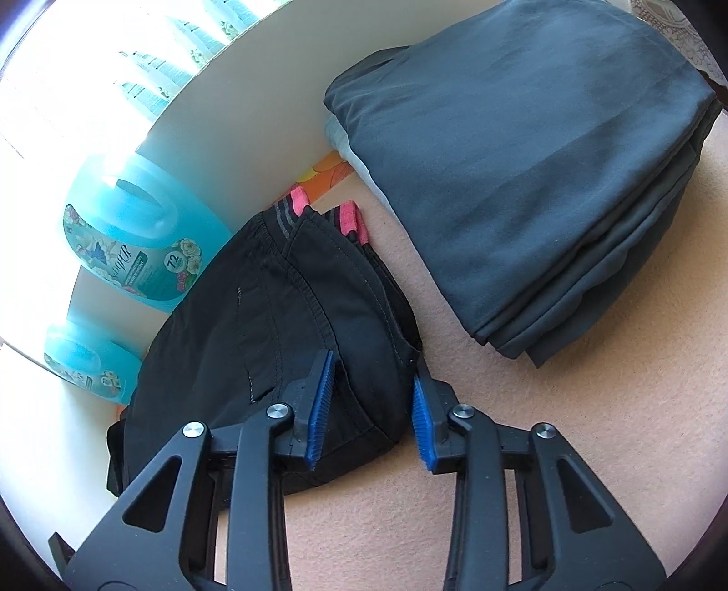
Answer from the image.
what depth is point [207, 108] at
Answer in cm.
23.1
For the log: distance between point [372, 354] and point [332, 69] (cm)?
32.0
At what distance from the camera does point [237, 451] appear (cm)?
6.1
